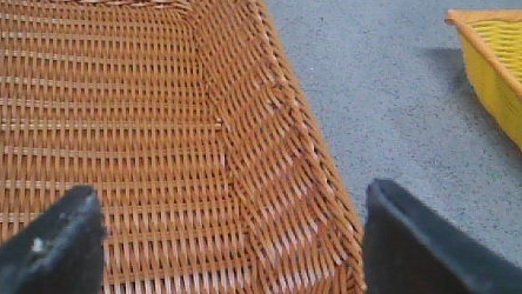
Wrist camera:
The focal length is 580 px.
Q1. left/right distance from the fingertips to the brown wicker basket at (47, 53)
A1. Left 12.4 cm

Q2. How far should the end effector advance along its axis to be level with the brown wicker basket?
A2. Approx. 29.1 cm

